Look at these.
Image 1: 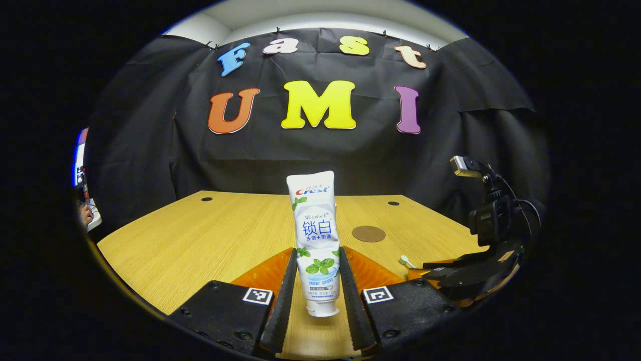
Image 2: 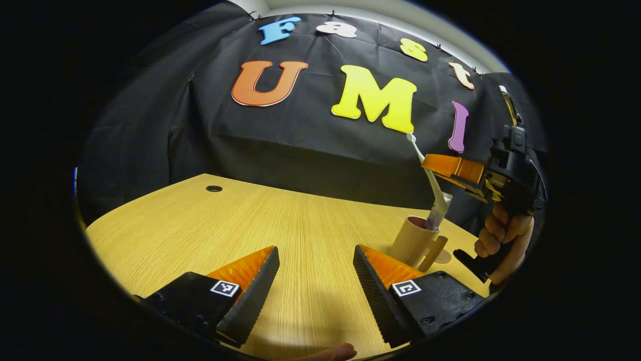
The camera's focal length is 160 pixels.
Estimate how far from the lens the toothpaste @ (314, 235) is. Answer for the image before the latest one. It's about 0.123 meters away.
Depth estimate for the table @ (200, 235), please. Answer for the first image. The camera is 0.307 meters from the table @ (200, 235).
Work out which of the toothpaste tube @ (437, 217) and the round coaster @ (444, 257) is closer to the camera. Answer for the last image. I'd say the toothpaste tube.
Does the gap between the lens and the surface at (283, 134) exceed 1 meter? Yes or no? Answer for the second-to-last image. No
